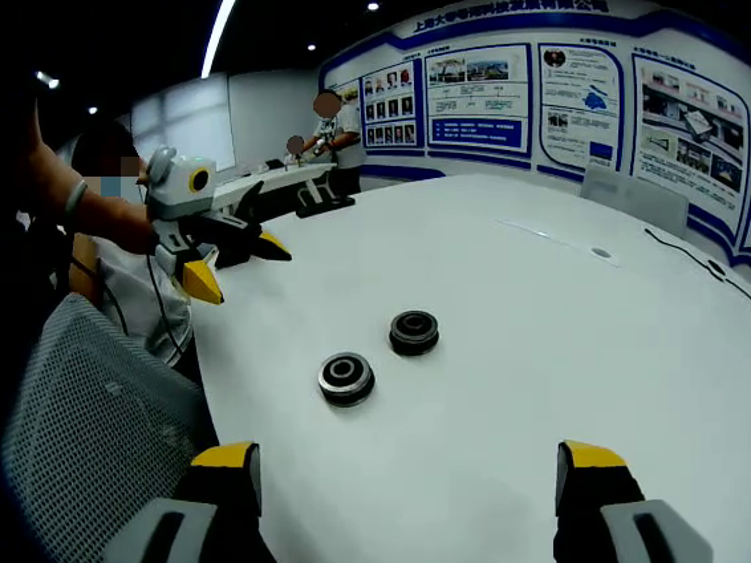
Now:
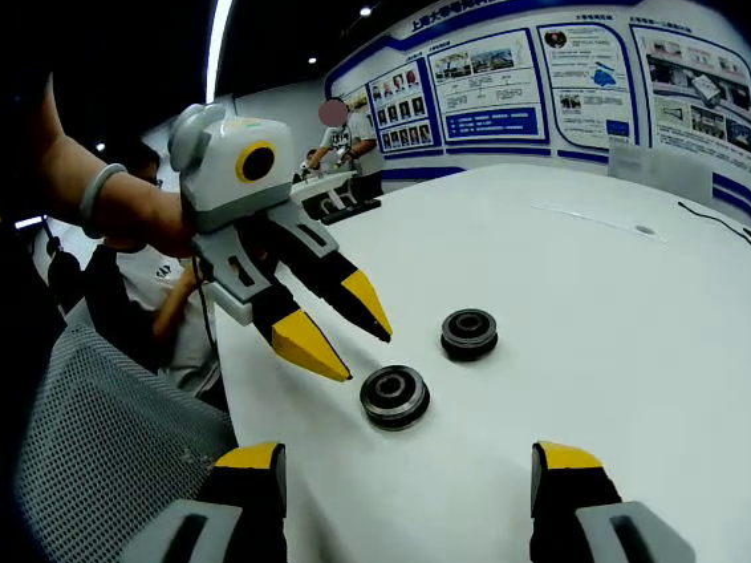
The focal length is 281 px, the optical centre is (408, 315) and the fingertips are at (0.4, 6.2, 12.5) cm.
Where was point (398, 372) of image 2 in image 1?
[350, 358]
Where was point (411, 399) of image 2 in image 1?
[358, 380]
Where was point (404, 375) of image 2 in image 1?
[354, 360]
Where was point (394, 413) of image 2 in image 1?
[343, 391]
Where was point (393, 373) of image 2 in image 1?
[345, 358]
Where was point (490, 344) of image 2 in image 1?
[431, 342]
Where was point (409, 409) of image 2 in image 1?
[356, 388]
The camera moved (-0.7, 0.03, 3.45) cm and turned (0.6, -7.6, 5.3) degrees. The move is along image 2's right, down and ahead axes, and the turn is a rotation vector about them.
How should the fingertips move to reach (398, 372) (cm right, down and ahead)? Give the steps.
Match in image 1: (350, 358)
Lens distortion: small
Corrected for the turn = (350, 358) rotated by (-0.6, 7.6, -5.3) degrees = (392, 364)
Parallax in y = 364 − 372 = -8 px, too small to triangulate
Depth ≈ 18.0 cm
Right of the camera = (x − centre x) × depth ÷ focal length = (398 − 408) × 18.0 ÷ 281 = -0.6 cm
Down from the camera = (y − centre y) × depth ÷ focal length = (372 − 315) × 18.0 ÷ 281 = 3.7 cm
From the fingertips = (right, down, depth) − fingertips = (-0.6, 3.7, 18.0) − (0.4, 6.2, 12.5) = (-1.0, -2.5, 5.5) cm
If I closed now, would that point be between the fingertips? no
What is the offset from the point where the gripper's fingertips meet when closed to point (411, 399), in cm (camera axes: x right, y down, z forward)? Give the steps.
Match in image 1: (358, 380)
Lens distortion: small
Corrected for the turn = (358, 380) rotated by (-0.6, 7.6, -5.3) degrees = (402, 385)
Parallax in y = 385 − 399 = -14 px
Pixels from centre = 385 − 315 = 70 px
Depth = (focal length × move down − pixels from centre × move ahead) ÷ parallax = (281 × 0.03 − 70 × 3.45) ÷ (-14) = (8.43 − 241.5) ÷ (-14) = -233.07 ÷ (-14) = 16.6 cm
Right of the camera = (x − centre x) × depth ÷ focal length = (411 − 408) × 16.6 ÷ 281 = 0.2 cm
Down from the camera = (y − centre y) × depth ÷ focal length = (399 − 315) × 16.6 ÷ 281 = 5.0 cm
From the fingertips = (right, down, depth) − fingertips = (0.2, 5.0, 16.6) − (0.4, 6.2, 12.5) = (-0.2, -1.2, 4.1) cm
If I closed now, would that point be between the fingertips? no
